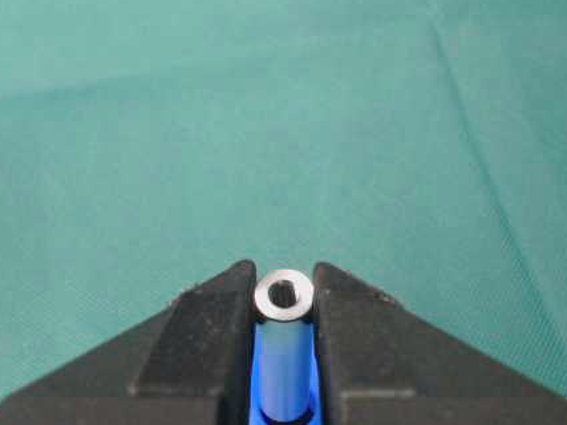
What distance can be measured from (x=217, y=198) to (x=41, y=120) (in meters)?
0.077

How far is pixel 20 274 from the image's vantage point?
284 millimetres

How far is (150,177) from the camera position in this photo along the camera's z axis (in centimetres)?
30.3

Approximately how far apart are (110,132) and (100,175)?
0.020m

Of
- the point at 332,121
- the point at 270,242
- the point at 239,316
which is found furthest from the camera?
the point at 332,121

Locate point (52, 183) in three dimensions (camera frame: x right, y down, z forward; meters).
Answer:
(-0.081, -0.010, 0.304)

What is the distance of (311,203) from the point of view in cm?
29.2

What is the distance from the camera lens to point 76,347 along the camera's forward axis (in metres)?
0.267

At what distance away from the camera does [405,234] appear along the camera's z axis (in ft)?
0.929

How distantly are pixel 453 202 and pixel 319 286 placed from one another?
6.32 inches

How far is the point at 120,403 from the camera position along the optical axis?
0.306 feet

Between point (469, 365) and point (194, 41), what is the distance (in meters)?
0.257

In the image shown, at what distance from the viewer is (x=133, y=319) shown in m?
0.272

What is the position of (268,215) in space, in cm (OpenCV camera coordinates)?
(-0.5, 0.1, 29.1)

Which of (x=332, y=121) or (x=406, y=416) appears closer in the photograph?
(x=406, y=416)

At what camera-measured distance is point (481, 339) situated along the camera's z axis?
0.852 feet

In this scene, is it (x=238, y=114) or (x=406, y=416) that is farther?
(x=238, y=114)

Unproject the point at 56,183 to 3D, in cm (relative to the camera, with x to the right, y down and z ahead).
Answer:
(-8.0, -1.0, 30.4)

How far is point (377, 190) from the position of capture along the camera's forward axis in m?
0.294

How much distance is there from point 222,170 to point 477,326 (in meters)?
0.103

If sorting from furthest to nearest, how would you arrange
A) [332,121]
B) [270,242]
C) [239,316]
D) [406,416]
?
[332,121], [270,242], [239,316], [406,416]

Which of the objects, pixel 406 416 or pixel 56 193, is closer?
pixel 406 416

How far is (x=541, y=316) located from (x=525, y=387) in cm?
17.4
